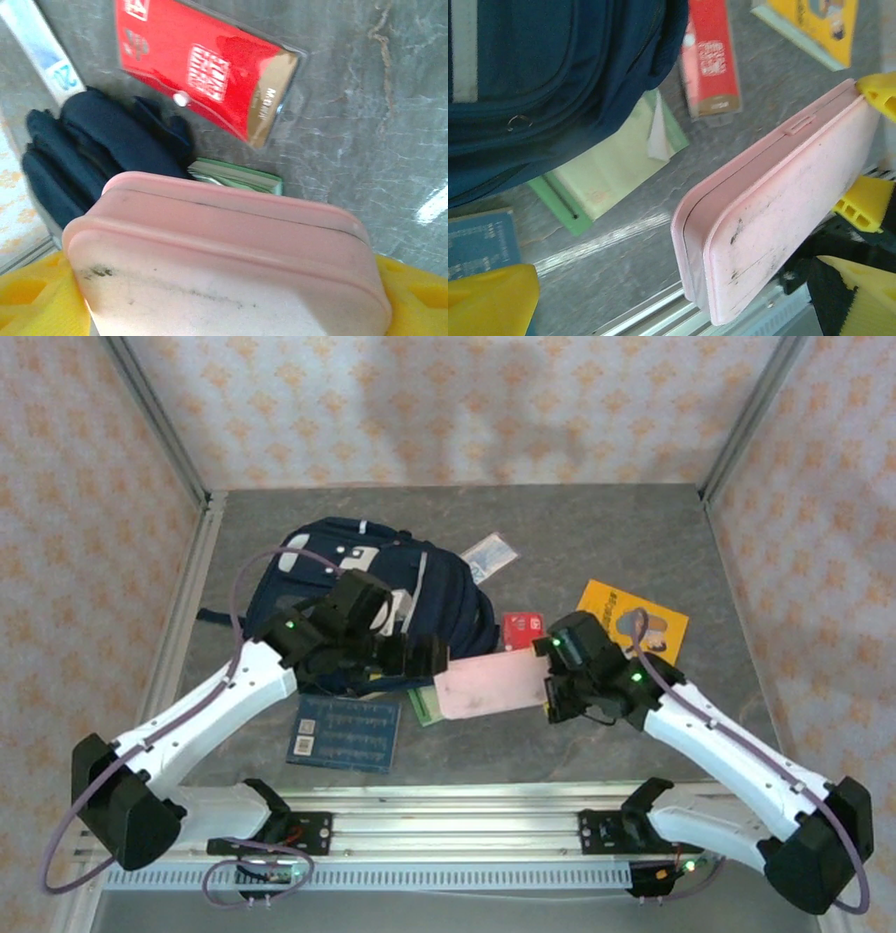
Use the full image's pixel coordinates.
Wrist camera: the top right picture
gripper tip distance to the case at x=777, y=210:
76 mm
